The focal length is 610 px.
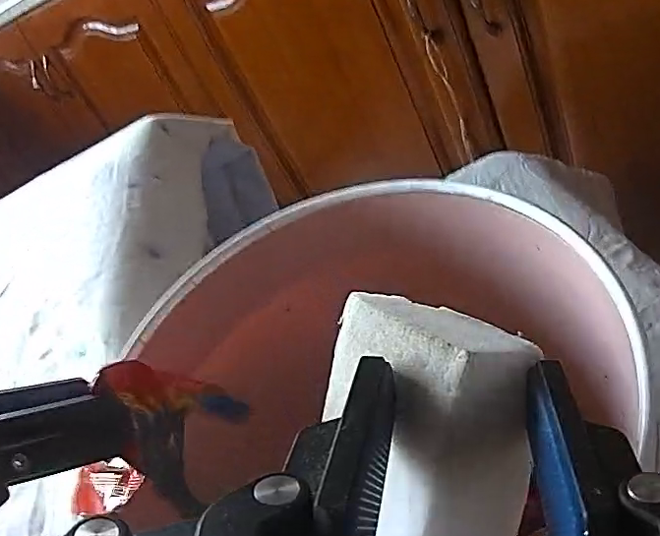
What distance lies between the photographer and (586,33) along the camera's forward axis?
0.542 metres

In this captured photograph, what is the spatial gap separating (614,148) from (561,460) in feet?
2.127

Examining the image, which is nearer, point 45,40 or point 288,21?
point 288,21

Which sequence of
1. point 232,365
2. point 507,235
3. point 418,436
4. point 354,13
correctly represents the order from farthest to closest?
point 354,13
point 232,365
point 507,235
point 418,436

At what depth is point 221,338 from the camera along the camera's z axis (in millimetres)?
271

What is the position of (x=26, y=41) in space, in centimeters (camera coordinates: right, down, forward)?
(-64.1, -43.3, 106.7)

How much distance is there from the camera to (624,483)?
7.7 centimetres

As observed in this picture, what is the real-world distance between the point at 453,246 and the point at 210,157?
311mm

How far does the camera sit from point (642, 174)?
64.9 centimetres

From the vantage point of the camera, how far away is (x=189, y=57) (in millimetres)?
868

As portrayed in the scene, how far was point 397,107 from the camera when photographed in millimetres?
753

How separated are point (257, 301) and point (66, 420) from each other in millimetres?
134

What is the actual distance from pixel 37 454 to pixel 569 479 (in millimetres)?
126

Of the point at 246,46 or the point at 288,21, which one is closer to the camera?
the point at 288,21

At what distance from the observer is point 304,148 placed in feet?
3.000

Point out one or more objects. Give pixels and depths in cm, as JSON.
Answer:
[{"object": "white foam block", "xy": [439, 489], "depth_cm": 11.2}]

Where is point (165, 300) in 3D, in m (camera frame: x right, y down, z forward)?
(-0.071, 0.014, 0.253)

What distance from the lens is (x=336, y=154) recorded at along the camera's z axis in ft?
2.912
